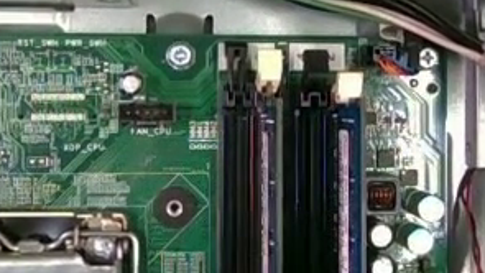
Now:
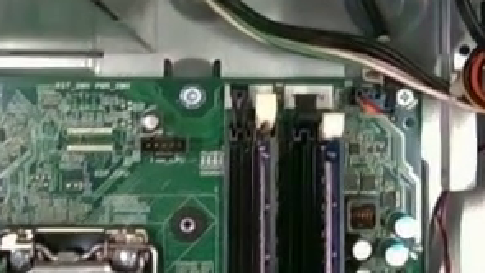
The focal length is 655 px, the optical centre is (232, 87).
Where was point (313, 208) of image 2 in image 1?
[323, 186]
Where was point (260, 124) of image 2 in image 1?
[262, 85]
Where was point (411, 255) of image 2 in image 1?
[437, 242]
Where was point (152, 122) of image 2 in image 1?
[132, 85]
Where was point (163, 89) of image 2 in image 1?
[146, 47]
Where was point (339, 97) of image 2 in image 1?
[352, 58]
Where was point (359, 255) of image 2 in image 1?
[377, 242]
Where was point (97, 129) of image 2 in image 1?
[67, 94]
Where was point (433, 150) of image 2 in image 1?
[457, 122]
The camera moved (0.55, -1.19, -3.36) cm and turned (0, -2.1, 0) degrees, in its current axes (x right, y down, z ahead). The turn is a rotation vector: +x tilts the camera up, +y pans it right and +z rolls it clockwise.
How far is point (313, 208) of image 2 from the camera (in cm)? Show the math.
Same point in image 1: (323, 186)
Lens distortion: small
Without the rotation = (323, 186) rotated by (0, 2.1, 0) degrees = (348, 187)
Disparity in x = 348 - 313 = 35 px
Pixels from centre = 348 - 232 = 116 px
Depth = (focal length × move right - pixels from centre × move ahead) / disparity = (655 × 0.55 - 116 × (-3.36)) / 35 = (360.25 - (-389.76)) / 35 = 750.01 / 35 = 21.4 cm
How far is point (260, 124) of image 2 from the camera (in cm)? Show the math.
Same point in image 1: (262, 85)
Lens distortion: small
Without the rotation = (262, 85) rotated by (0, 2.1, 0) degrees = (286, 85)
Disparity in y = 85 - 124 = -39 px
Pixels from centre = 85 - 87 = -2 px
Depth = (focal length × move down - pixels from centre × move ahead) / disparity = (655 × (-1.19) - (-2) × (-3.36)) / (-39) = (-779.45 - 6.72) / (-39) = -786.17 / (-39) = 20.2 cm
